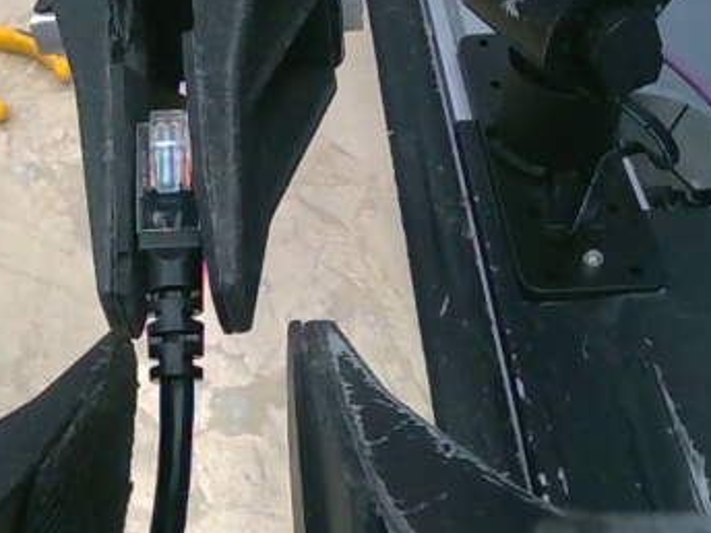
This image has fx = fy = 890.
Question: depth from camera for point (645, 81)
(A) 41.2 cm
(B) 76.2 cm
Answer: A

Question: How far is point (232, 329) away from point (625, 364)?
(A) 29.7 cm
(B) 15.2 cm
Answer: A

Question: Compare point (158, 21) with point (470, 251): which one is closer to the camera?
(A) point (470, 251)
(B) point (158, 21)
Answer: B

